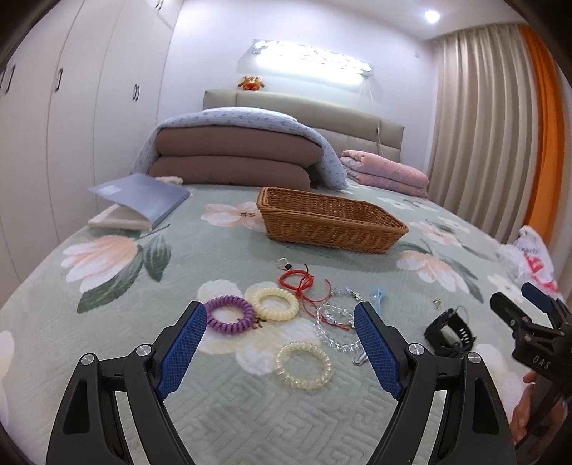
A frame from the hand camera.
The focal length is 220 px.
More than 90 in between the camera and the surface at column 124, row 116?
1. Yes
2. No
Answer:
2
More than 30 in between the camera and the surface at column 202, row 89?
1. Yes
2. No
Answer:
1
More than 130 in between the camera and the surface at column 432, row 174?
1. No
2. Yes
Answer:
1
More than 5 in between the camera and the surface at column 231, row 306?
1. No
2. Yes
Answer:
2
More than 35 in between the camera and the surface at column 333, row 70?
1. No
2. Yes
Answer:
2
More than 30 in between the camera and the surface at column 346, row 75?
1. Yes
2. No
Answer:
1
